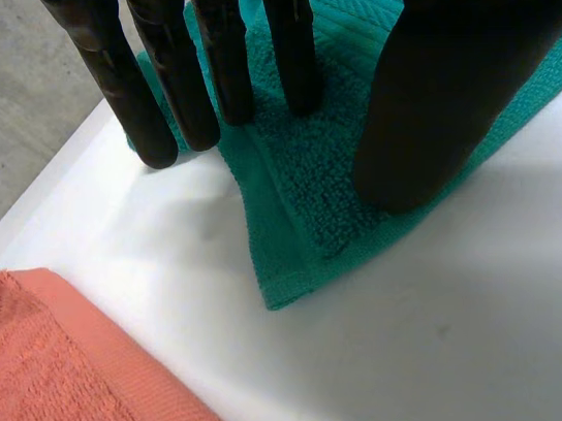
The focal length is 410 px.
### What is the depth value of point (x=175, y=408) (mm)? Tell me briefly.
Somewhere near 110 millimetres.

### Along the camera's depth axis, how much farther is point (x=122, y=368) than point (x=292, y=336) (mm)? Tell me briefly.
Roughly 29 millimetres.

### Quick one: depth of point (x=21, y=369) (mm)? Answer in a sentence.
It's roughly 178 millimetres from the lens.

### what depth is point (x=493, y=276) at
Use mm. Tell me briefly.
87 millimetres from the camera.

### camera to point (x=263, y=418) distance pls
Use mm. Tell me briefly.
Close to 96 millimetres.

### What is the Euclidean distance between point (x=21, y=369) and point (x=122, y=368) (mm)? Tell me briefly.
Just about 75 millimetres.

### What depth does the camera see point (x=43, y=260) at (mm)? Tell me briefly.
265 millimetres, roughly.

